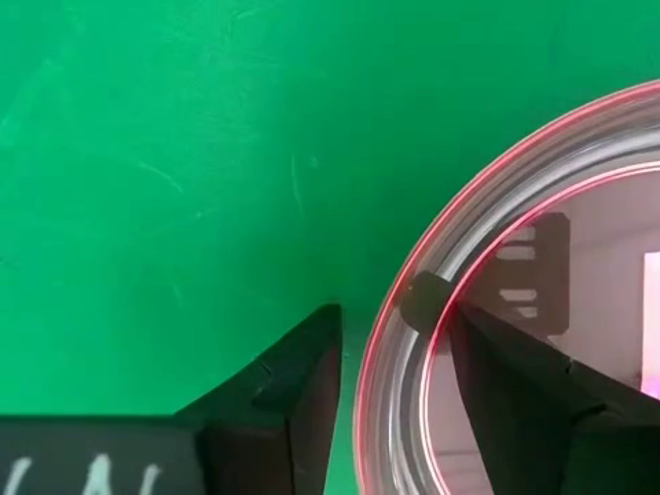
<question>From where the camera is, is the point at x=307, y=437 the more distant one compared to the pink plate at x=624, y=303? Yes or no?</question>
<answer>No</answer>
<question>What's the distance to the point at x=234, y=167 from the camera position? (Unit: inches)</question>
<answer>4.0 inches</answer>
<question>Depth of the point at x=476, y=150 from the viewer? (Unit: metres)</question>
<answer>0.104 metres</answer>
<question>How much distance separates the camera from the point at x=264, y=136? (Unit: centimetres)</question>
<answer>10.1 centimetres</answer>
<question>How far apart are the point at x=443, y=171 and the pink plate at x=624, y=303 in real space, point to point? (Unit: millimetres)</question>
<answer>60 millimetres</answer>
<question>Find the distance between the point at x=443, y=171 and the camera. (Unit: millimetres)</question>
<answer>104 millimetres</answer>
